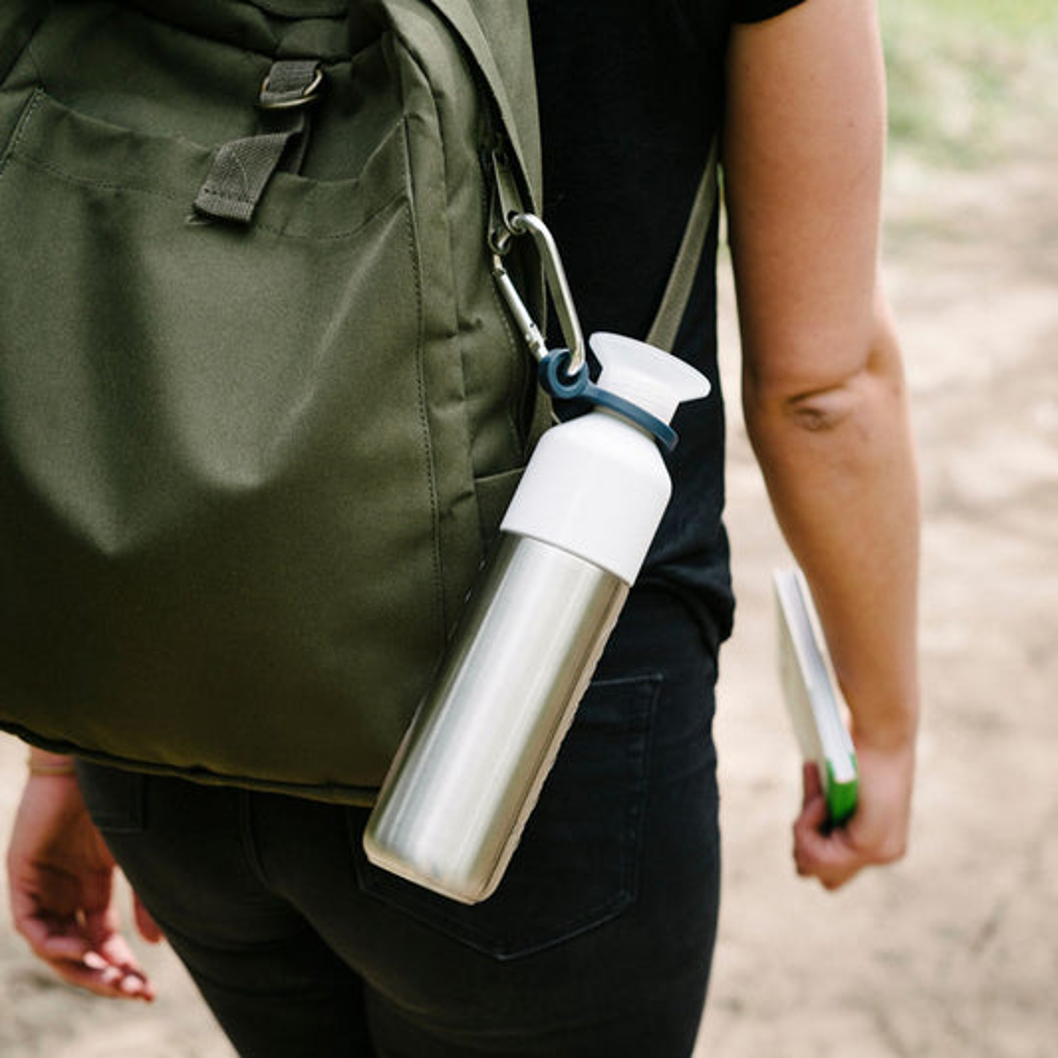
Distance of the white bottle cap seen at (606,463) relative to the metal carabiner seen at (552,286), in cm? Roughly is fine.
~9 cm

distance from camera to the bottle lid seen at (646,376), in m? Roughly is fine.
Its depth is about 1.04 m.

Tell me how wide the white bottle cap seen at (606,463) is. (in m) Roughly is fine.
I'd say 0.06 m.

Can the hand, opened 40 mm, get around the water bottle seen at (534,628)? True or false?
false

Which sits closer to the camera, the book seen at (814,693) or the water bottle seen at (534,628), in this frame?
The water bottle, it seems.

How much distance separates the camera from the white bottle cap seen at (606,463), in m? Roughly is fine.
The depth is 1.01 m.

